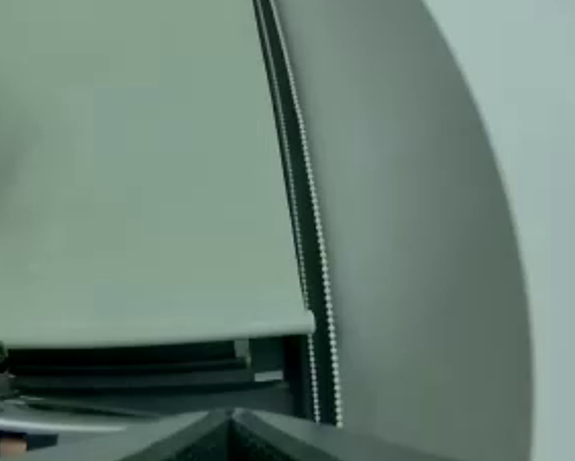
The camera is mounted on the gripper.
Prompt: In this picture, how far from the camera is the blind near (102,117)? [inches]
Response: 12.9

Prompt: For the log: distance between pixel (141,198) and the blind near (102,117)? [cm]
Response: 12.9

